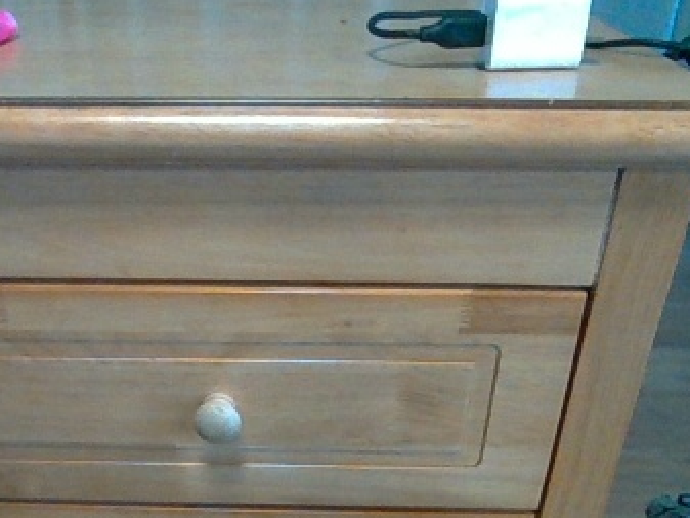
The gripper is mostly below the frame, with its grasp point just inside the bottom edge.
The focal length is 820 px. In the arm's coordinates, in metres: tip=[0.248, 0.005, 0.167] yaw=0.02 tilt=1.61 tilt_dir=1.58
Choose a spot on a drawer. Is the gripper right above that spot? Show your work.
Drawer: at (103, 400)
Where the gripper would land: below the picture
Error right in the picture ≈ -0.092 m
Error up in the picture ≈ 0.303 m
Picture right, in the arm's axes = (cos(yaw), sin(yaw)) = (cos(0.02), sin(0.02)) = (1.000, 0.020)
Picture up, in the arm's axes = (-sin(yaw), cos(yaw)) = (-0.020, 1.000)
Move = error right · picture right + error up · picture up = -0.092 · (1.000, 0.020) + 0.303 · (-0.020, 1.000) = (-0.098, 0.301) m
New position = tip + move = (0.248, 0.005) + (-0.098, 0.301) = (0.150, 0.306) m
Distance to move = √((-0.098)² + 0.301²) = 0.317 m
Lined up (within 0.02 m)? 0.317 ≥ 0.02, so no
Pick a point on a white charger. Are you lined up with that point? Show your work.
White charger: at (535, 25)
Where the gripper would land: below the picture
Error right in the picture ≈ 0.133 m
Error up in the picture ≈ 0.339 m
Picture right, in the arm's axes = (cos(yaw), sin(yaw)) = (cos(0.02), sin(0.02)) = (1.000, 0.020)
Picture up, in the arm's axes = (-sin(yaw), cos(yaw)) = (-0.020, 1.000)
Move = error right · picture right + error up · picture up = 0.133 · (1.000, 0.020) + 0.339 · (-0.020, 1.000) = (0.126, 0.342) m
New position = tip + move = (0.248, 0.005) + (0.126, 0.342) = (0.374, 0.347) m
Distance to move = √(0.126² + 0.342²) = 0.364 m
Lined up (within 0.02 m)? 0.364 ≥ 0.02, so no
